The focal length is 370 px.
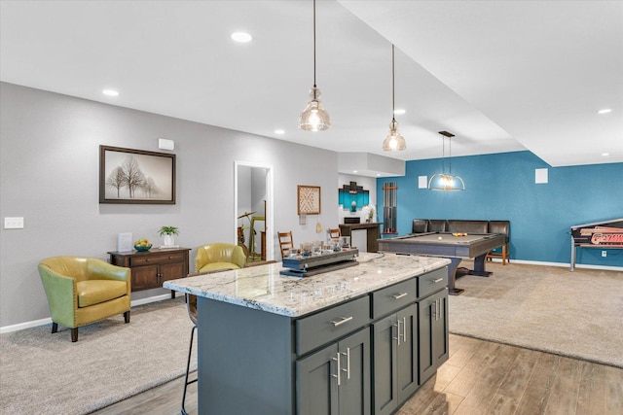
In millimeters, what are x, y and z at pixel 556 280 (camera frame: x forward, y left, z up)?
(6723, -4420, -1318)

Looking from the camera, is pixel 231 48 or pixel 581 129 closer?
pixel 231 48

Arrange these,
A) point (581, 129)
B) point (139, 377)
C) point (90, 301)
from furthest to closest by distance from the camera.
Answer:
point (581, 129)
point (90, 301)
point (139, 377)

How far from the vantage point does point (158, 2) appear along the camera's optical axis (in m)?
2.43

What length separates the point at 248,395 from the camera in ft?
5.83

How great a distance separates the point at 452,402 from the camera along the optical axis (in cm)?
252

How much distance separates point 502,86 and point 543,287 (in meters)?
4.46

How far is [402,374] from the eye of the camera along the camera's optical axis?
7.71 feet

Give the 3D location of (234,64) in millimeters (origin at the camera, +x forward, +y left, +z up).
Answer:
(3457, 719, 1329)

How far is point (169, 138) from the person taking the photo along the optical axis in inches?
211

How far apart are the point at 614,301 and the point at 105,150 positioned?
279 inches

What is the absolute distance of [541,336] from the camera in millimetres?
3766

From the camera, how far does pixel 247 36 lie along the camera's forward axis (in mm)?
2883

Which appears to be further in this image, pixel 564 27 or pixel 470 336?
pixel 470 336

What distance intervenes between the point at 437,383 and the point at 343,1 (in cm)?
266

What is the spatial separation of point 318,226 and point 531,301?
411 centimetres

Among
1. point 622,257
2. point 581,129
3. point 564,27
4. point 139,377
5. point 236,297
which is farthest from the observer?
point 622,257

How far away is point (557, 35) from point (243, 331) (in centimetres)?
241

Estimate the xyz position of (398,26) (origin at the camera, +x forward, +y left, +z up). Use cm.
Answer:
(206, -48, 100)

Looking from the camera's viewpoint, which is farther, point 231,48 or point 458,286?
point 458,286

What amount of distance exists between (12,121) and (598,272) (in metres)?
9.94

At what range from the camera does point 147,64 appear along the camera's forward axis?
3.46m

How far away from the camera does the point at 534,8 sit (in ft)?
6.14
